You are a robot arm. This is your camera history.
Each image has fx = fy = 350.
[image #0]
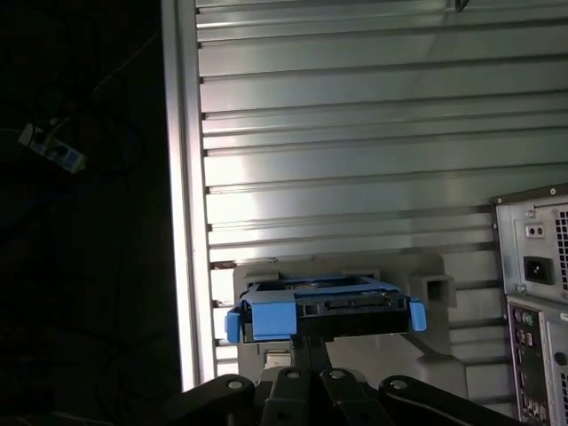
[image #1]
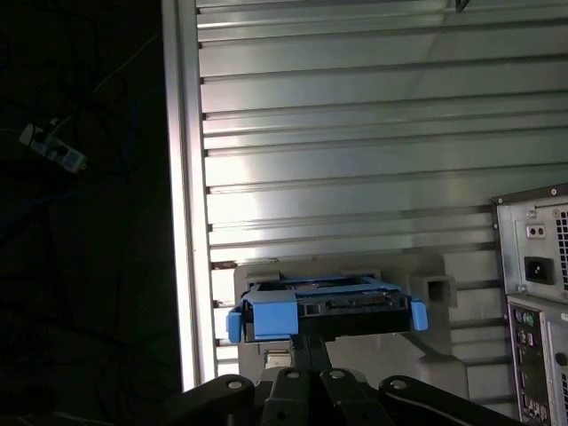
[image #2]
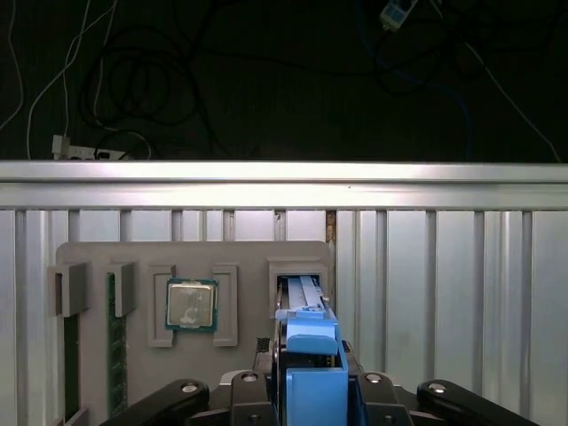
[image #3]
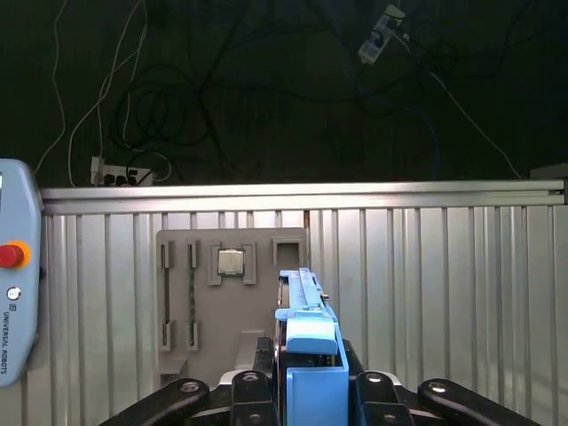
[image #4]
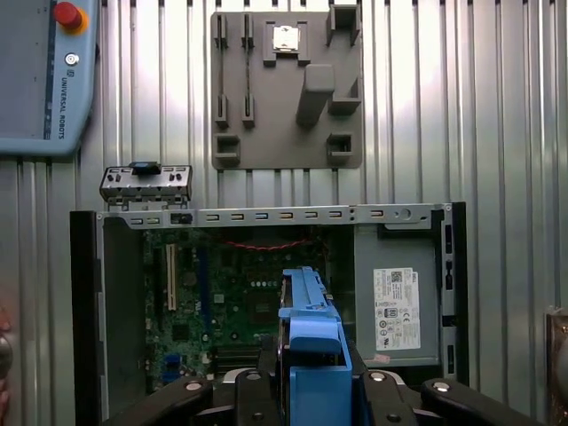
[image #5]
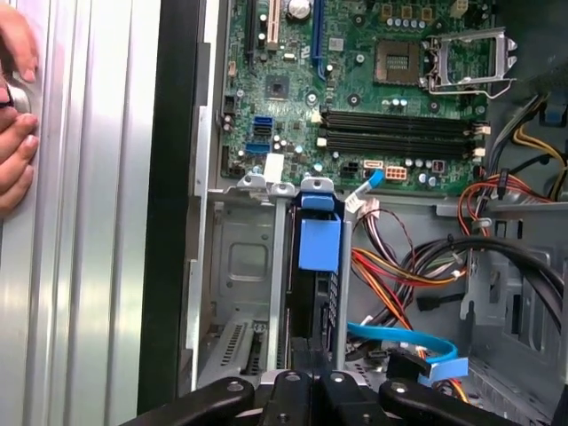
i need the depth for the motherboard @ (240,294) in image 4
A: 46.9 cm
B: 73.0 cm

A

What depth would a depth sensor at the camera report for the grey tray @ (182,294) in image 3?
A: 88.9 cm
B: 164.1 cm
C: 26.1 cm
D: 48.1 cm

D

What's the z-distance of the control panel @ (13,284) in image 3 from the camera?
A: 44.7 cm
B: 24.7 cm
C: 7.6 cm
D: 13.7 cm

A

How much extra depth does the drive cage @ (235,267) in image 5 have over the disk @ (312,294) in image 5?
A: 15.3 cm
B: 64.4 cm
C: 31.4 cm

A

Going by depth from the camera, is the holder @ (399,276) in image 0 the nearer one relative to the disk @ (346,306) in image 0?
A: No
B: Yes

A

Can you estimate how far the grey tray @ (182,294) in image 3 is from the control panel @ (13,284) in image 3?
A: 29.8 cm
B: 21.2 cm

B

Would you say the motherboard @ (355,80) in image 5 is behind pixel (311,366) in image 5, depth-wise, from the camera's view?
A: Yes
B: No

A

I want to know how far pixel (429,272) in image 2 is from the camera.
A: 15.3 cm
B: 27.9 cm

B

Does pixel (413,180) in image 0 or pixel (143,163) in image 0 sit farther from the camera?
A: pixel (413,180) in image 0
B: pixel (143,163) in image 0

B

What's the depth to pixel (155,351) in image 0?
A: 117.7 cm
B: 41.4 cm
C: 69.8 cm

A

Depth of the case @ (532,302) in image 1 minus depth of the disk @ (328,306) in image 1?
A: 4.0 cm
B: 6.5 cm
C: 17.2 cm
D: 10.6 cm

D

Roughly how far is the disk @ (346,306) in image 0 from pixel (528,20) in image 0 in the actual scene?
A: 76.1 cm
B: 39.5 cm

B

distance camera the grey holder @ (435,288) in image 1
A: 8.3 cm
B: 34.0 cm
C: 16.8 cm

B

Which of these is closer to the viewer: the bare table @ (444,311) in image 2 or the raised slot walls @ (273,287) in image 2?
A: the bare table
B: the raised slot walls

B

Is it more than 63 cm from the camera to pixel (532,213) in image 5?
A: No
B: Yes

A

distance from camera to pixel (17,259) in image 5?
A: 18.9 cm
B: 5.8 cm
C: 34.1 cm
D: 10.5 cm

C

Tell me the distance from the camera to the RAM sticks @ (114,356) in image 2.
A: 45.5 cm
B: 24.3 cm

B

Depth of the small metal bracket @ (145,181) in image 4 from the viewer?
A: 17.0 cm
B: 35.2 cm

B

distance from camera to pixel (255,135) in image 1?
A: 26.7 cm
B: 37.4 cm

B

